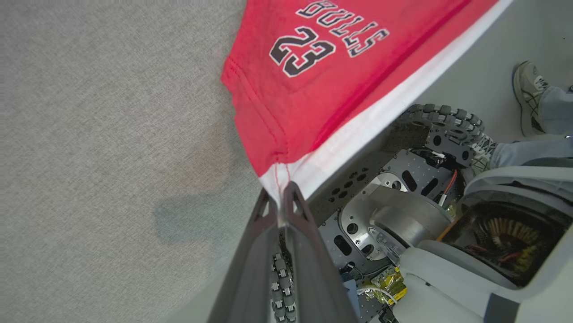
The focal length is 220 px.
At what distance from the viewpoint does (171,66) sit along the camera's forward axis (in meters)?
0.18

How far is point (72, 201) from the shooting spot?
169 mm

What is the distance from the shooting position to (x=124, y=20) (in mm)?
163

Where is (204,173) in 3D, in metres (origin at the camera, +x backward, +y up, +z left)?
(-0.203, -0.002, 0.076)

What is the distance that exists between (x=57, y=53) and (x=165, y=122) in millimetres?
89

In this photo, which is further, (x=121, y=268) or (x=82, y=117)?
(x=121, y=268)

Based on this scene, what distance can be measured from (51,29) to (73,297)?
0.22 meters

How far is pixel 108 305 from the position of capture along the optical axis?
19.3 cm

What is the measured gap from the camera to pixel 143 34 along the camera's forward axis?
168 mm

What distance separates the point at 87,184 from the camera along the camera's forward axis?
17.1 cm

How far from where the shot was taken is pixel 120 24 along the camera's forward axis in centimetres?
16.2

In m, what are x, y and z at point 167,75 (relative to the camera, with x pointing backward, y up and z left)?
(-0.178, 0.079, 0.098)

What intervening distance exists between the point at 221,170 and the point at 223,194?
0.078 feet

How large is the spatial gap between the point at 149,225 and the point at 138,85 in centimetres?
11.9

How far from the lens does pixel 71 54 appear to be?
155mm

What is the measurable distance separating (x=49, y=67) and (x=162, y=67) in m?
0.08

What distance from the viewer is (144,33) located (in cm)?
16.8

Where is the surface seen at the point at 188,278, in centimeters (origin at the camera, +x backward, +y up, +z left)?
(-21.7, -10.7, 9.8)

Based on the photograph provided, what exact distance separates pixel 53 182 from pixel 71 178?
13 millimetres
